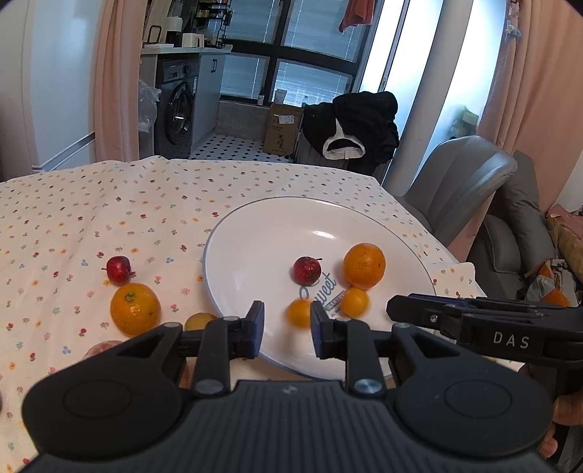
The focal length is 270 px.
Input: Assess if pixel (168, 372) is at a larger distance from the camera than pixel (391, 55). (yes/no)
Output: No
Input: Assess if pixel (461, 84) is at a larger distance from the camera than pixel (150, 222). (yes/no)
Output: Yes
Input: Assess if pixel (122, 358) is at a larger distance from the camera than pixel (472, 229). (yes/no)
Output: No
Input: Checking: how far is pixel (478, 243) from my camera right now?
Output: 1.09 metres
